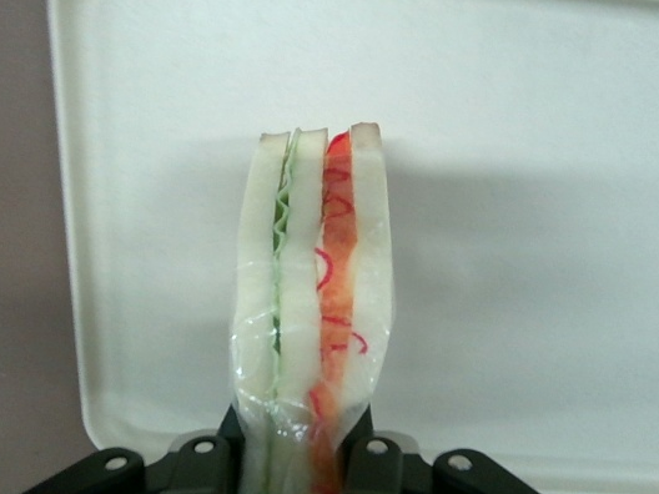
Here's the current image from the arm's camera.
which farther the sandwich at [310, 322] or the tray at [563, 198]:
tray
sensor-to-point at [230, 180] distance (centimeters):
23.2
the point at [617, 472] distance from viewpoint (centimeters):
28.5
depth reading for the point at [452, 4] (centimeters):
21.0
